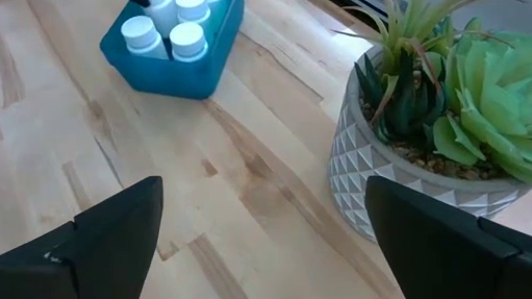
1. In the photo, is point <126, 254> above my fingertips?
No
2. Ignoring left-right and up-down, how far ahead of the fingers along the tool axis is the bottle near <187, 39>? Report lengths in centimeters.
26.5 centimeters
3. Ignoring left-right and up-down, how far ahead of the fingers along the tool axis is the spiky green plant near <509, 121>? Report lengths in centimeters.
6.2 centimeters
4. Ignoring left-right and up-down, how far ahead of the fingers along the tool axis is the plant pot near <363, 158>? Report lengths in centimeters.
10.4 centimeters
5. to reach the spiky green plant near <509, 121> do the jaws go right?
Yes
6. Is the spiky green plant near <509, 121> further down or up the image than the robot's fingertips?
Up
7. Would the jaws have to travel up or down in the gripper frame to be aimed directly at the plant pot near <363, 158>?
Down
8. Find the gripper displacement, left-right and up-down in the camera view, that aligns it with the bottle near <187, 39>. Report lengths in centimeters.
Left by 6.5 centimeters, then up by 2.7 centimeters
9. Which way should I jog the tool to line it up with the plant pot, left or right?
Right
